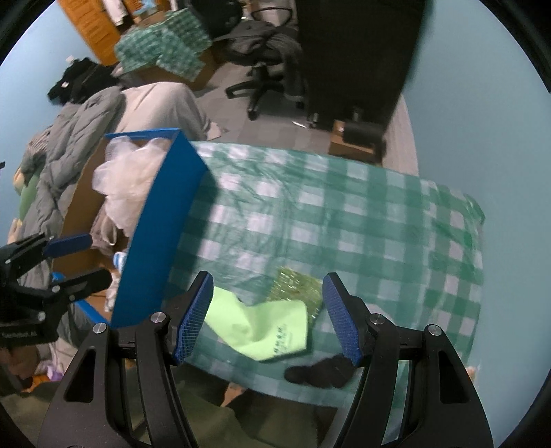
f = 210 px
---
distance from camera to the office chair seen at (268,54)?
83.0 centimetres
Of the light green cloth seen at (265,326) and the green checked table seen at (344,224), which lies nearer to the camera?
The light green cloth
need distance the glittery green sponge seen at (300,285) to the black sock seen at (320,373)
12.5 centimetres
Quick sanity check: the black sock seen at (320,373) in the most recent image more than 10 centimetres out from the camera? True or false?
True
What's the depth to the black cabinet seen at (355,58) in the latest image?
63.2 centimetres
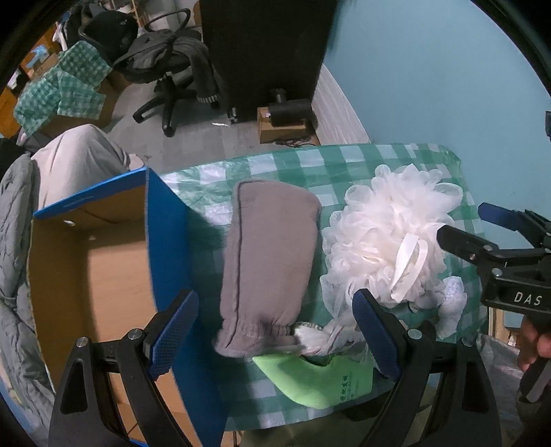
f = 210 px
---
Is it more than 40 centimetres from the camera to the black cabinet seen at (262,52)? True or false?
True
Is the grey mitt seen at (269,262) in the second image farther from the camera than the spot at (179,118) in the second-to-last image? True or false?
False
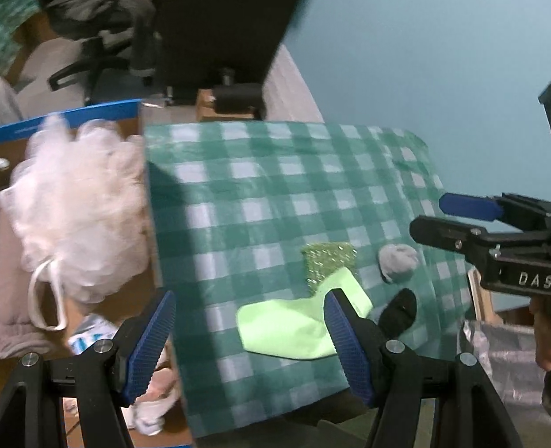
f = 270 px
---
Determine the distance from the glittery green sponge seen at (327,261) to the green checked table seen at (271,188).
11.9 centimetres
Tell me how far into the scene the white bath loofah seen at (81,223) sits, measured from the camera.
15.1 centimetres
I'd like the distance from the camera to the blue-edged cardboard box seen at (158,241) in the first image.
28.2 centimetres
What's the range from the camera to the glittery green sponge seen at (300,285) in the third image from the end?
27.7 centimetres
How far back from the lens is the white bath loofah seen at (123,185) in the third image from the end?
24.3 centimetres
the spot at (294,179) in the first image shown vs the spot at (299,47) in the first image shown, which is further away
The spot at (299,47) in the first image shown
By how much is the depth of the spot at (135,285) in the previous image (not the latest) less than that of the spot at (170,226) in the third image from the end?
6.8 centimetres
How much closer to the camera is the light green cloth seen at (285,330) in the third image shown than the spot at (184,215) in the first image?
5.3 centimetres
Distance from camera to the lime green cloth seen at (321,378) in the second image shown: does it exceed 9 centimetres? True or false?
True
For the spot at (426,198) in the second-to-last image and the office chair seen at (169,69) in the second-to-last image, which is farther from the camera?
The office chair seen at (169,69) in the second-to-last image
